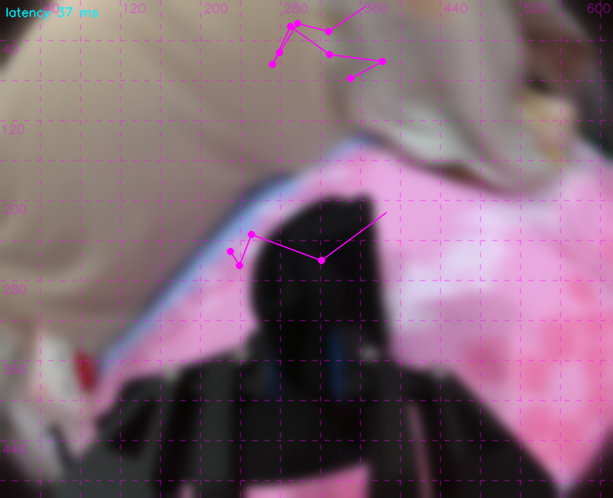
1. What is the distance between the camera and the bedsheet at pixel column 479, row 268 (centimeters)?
18.0 cm
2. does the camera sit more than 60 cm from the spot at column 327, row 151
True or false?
false
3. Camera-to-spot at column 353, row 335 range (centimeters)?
8.8 cm
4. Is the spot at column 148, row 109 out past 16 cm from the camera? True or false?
true
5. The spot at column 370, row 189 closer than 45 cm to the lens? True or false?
true
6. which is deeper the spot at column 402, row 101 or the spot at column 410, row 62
the spot at column 402, row 101
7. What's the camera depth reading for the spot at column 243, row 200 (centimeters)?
47.0 cm
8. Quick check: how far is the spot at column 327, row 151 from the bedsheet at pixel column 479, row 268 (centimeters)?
33.2 cm
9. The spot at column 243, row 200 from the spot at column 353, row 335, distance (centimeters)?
43.1 cm
